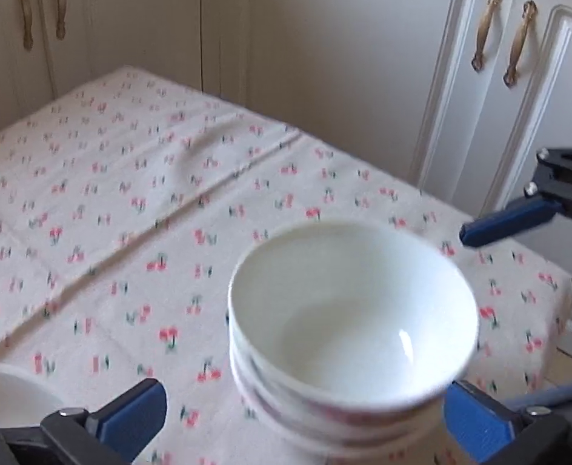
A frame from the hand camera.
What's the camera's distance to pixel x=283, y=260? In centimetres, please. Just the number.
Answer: 22.0
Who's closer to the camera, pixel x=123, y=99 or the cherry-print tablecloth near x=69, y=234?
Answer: cherry-print tablecloth near x=69, y=234
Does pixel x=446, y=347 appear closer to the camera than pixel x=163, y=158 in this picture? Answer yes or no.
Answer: yes
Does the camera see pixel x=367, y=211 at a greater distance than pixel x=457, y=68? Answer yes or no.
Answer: no
